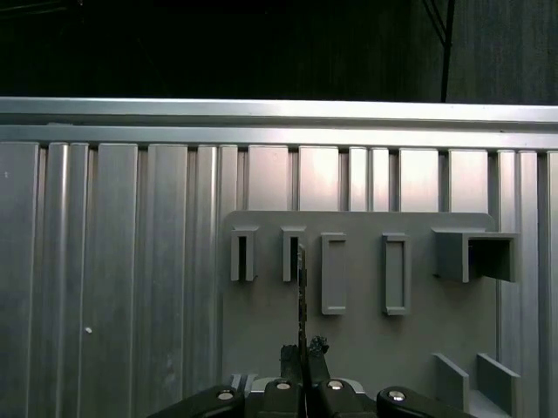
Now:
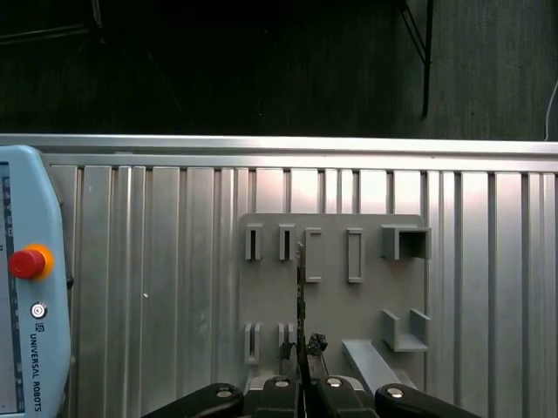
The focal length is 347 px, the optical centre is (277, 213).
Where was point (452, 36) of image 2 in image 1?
[474, 18]
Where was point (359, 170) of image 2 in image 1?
[399, 148]
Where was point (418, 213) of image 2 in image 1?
[486, 212]
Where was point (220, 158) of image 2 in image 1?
[196, 132]
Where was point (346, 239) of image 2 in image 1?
[382, 249]
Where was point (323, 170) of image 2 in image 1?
[347, 148]
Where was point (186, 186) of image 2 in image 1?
[146, 172]
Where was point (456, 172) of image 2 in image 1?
[539, 153]
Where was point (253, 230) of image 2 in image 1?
[242, 236]
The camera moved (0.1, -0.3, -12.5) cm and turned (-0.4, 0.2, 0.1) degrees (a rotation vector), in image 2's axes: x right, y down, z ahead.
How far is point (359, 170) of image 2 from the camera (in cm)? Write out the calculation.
Same point in image 1: (399, 148)
Lens distortion: small
Without the rotation = (399, 148) rotated by (0.4, -0.2, -0.1) degrees = (398, 145)
Parallax in x = 398 - 359 = 39 px
Pixels from centre = 398 - 277 = 121 px
Depth = (focal length * move right - pixels from centre * move ahead) / parallax = (347 * 0.1 - 121 * (-12.5)) / 39 = (34.7 - (-1512.5)) / 39 = 1547.2 / 39 = 39.7 cm
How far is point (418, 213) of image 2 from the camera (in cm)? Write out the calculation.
Same point in image 1: (486, 212)
Lens distortion: small
Without the rotation = (486, 212) rotated by (0.4, -0.2, -0.1) degrees = (484, 209)
Parallax in x = 484 - 418 = 66 px
Pixels from centre = 484 - 277 = 207 px
Depth = (focal length * move right - pixels from centre * move ahead) / parallax = (347 * 0.1 - 207 * (-12.5)) / 66 = (34.7 - (-2587.5)) / 66 = 2622.2 / 66 = 39.7 cm
